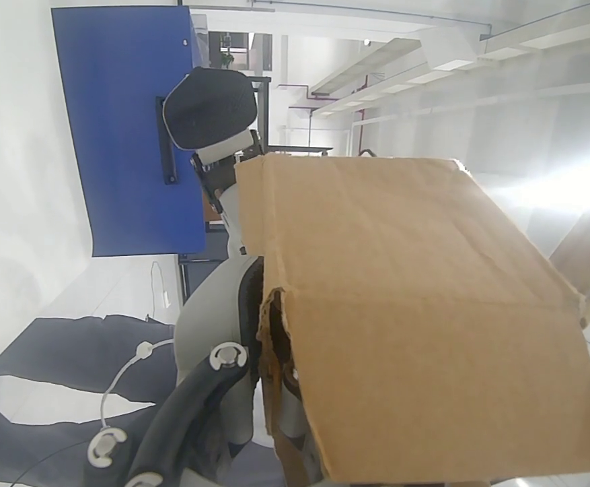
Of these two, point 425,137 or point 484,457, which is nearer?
point 484,457

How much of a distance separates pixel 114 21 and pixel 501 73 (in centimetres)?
607.4

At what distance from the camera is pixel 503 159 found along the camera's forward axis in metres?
5.125

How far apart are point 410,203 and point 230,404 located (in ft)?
0.289

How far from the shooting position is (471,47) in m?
5.156

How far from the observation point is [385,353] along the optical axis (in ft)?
0.248

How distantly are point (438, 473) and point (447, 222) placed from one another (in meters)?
0.076

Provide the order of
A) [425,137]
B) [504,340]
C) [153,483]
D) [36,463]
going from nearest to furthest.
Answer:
[153,483], [504,340], [36,463], [425,137]

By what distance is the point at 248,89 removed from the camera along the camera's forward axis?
0.208 m

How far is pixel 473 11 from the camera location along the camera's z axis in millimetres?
5067

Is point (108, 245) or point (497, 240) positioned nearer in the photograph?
point (497, 240)

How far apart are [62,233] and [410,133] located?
23.874ft

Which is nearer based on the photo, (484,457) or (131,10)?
(484,457)

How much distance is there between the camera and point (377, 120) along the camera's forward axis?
7296 mm

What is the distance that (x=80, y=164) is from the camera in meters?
0.501

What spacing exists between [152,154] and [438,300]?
0.564 metres

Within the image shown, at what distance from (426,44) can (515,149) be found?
201.7 cm

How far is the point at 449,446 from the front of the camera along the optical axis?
0.215 ft

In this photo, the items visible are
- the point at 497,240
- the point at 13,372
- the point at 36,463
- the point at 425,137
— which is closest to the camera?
the point at 497,240

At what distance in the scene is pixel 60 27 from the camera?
47.2 centimetres

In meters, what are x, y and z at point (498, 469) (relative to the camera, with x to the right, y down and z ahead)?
(0.044, 0.048, 0.064)

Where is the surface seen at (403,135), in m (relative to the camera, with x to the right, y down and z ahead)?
(2.207, -2.182, 7.021)

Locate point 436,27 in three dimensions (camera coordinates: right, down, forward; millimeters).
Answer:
(2081, -3180, 5178)
